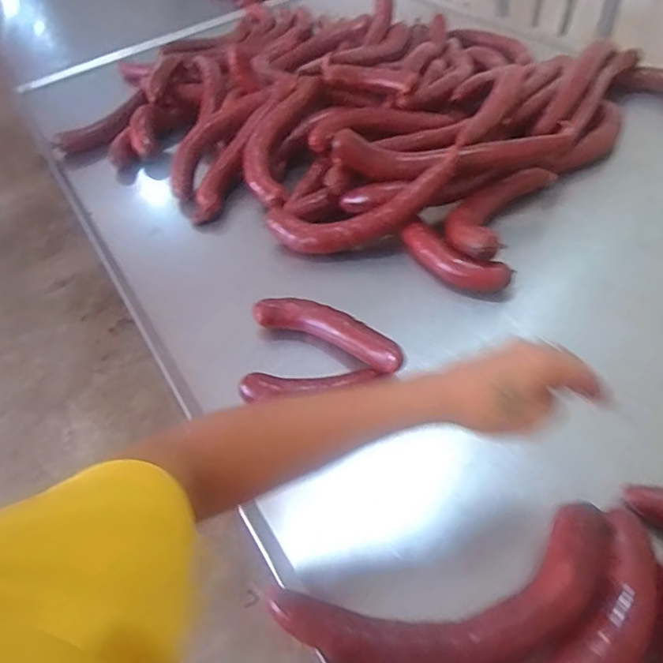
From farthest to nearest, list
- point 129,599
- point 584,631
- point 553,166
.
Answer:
point 553,166 → point 584,631 → point 129,599

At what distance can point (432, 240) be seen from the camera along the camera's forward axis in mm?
717

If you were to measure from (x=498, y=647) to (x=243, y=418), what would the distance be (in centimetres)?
27.3

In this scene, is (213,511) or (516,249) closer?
(213,511)

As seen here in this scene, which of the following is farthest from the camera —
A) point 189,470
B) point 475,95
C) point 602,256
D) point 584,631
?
point 475,95

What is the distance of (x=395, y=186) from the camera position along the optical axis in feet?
2.508

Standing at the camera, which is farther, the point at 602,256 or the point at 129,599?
the point at 602,256

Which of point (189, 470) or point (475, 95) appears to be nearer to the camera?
point (189, 470)

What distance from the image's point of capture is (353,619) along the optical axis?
1.413 feet

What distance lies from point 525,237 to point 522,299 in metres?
0.127

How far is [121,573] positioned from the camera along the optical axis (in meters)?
0.231

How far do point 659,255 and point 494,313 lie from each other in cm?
24.5

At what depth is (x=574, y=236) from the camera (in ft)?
2.461

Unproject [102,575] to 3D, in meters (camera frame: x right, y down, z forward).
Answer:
(-0.099, 0.105, 0.223)

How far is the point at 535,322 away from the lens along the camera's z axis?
663mm

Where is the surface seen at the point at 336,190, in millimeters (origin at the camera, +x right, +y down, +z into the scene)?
(8, -217, 798)

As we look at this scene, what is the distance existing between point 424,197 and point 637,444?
0.409 meters

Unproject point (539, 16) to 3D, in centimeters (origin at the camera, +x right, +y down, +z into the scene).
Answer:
(82.8, -125.5, 206.1)

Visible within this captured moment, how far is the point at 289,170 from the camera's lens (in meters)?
0.958

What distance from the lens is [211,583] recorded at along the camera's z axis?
4.152 ft

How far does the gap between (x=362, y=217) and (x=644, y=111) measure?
0.632m

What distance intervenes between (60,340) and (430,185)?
1.726 m

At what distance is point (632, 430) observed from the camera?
546 millimetres
